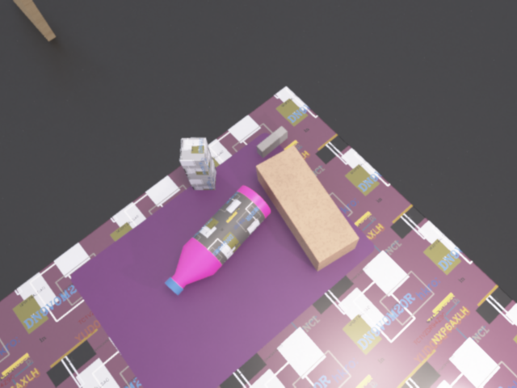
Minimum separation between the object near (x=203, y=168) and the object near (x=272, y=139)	85 mm
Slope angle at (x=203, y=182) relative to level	90°
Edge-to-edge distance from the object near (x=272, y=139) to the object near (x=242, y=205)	84 mm
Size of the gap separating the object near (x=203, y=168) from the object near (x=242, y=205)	47 mm
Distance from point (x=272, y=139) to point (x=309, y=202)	160 mm
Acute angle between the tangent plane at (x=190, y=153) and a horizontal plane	0°
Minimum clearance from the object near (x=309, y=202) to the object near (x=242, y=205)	17 mm
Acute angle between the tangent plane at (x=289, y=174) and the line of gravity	90°
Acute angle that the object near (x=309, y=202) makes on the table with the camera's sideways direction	60°
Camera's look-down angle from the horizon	67°
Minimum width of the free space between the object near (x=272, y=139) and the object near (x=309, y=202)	35 mm
